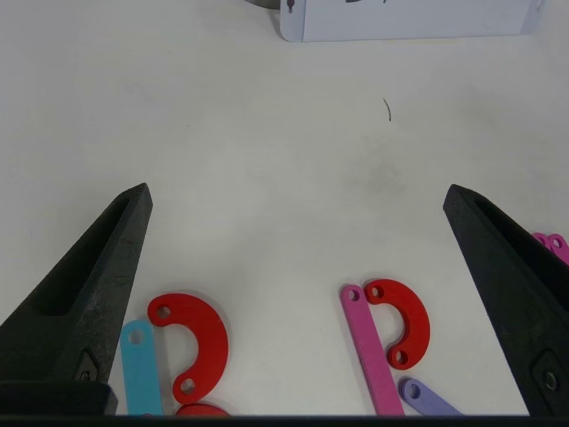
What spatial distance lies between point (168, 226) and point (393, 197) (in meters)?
0.20

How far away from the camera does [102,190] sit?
280 millimetres

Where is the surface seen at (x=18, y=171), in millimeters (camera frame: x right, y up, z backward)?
(-194, 30, -268)

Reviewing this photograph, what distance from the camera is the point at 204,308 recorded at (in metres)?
0.26

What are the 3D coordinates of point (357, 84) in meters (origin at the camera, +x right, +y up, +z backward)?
(0.073, 0.129, -0.384)

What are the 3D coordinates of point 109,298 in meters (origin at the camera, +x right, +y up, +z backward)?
(-0.041, -0.020, -0.088)

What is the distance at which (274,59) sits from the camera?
14.55 inches

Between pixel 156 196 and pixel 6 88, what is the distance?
148 millimetres

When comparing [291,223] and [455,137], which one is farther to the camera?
[455,137]

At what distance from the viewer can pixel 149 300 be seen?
260 millimetres

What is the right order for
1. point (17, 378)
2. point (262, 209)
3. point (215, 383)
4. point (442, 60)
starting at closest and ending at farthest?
1. point (17, 378)
2. point (215, 383)
3. point (262, 209)
4. point (442, 60)

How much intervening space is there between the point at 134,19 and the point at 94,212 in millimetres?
194

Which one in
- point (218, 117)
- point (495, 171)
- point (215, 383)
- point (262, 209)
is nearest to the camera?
point (215, 383)

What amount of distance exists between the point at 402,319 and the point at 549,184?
0.766ft

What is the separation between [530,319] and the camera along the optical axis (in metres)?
0.09

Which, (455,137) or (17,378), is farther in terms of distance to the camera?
(455,137)

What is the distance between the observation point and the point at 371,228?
328 mm

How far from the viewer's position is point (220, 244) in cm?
28.8

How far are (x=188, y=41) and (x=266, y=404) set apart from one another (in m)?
0.31

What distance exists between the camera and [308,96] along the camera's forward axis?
36.3cm

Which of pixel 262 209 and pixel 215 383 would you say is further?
pixel 262 209

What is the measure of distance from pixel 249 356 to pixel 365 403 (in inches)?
3.59

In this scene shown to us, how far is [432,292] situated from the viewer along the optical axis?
32.2 centimetres
